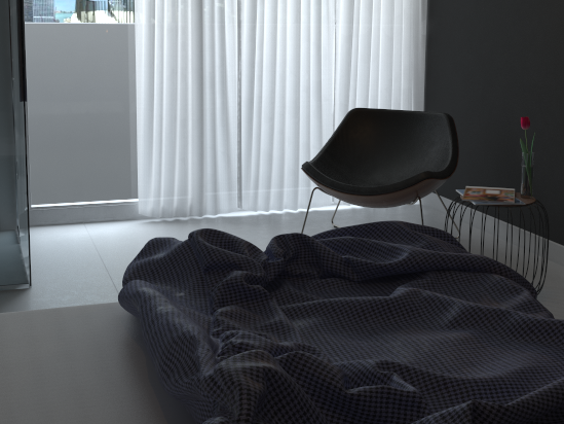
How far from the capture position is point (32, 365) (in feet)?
6.83

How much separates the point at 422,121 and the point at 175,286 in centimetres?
301

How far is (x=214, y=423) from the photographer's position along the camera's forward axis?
132 centimetres

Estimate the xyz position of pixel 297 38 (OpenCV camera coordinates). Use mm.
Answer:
(92, -1039, 5392)

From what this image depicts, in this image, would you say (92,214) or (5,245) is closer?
(5,245)

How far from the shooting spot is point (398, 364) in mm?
1791

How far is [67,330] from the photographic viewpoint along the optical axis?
2.30 m

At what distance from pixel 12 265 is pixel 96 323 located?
1.85 metres

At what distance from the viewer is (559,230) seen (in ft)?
14.8

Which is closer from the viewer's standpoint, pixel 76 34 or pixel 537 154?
pixel 537 154

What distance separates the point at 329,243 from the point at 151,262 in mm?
477

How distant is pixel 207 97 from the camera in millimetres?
5361

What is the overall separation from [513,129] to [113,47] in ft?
7.57

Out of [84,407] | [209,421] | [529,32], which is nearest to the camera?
[209,421]

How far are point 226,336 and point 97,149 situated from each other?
12.0 ft

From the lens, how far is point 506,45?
190 inches

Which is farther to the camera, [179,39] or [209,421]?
[179,39]

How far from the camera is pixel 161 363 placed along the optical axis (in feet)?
5.68

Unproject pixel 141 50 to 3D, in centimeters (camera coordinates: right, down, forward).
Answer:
(-81, -92, 517)

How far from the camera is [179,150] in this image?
5.37m

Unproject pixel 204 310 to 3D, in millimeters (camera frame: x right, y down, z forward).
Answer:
(-180, 229, 2154)

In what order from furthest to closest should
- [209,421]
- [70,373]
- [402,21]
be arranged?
[402,21]
[70,373]
[209,421]

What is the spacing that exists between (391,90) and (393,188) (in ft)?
4.57
